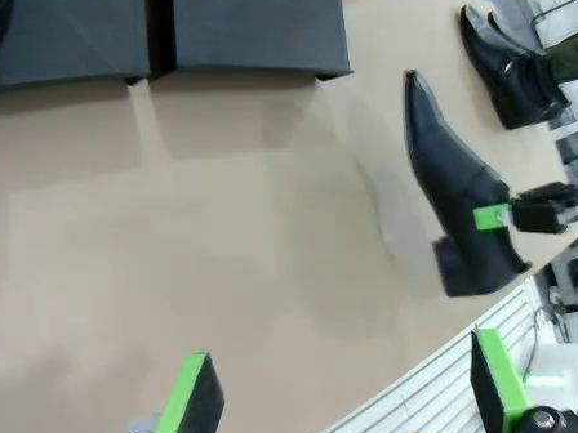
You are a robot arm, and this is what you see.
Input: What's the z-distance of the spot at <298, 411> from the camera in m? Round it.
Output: 0.44
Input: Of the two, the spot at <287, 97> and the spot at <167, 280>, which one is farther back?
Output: spot at <287, 97>
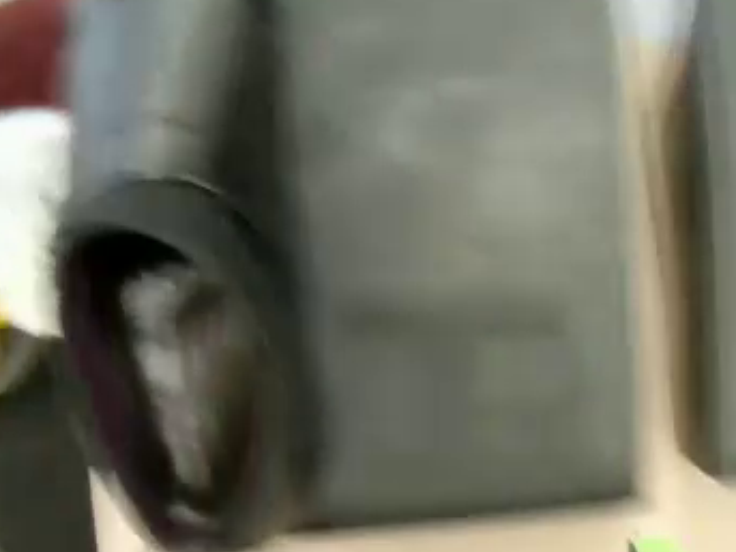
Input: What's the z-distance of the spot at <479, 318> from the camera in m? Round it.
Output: 0.29
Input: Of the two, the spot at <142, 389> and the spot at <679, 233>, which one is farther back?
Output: spot at <679, 233>
